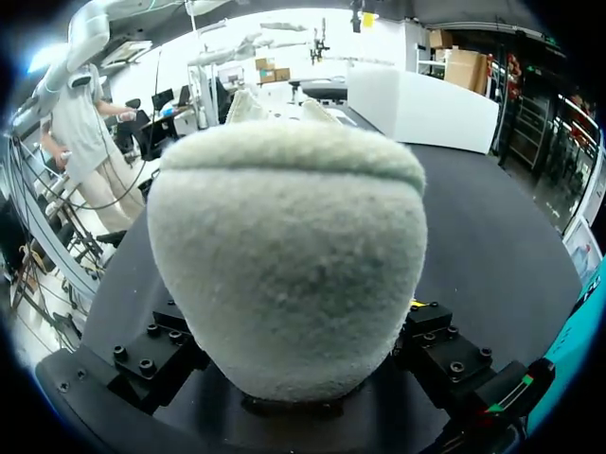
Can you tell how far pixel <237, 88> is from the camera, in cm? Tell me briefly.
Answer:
The camera is separated from pixel <237, 88> by 328.3 centimetres.
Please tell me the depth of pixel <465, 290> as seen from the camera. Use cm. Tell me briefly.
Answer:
From the viewpoint of this photo, pixel <465, 290> is 11.4 centimetres away.
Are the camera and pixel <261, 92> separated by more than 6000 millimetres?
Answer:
Nope
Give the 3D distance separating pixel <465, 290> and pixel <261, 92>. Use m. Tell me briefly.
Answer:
The distance from pixel <465, 290> to pixel <261, 92> is 3.836 metres.
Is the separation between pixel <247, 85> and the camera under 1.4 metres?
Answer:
Nope
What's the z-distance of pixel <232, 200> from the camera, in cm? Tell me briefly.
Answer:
Seen from the camera, pixel <232, 200> lies at a depth of 3.6 centimetres.
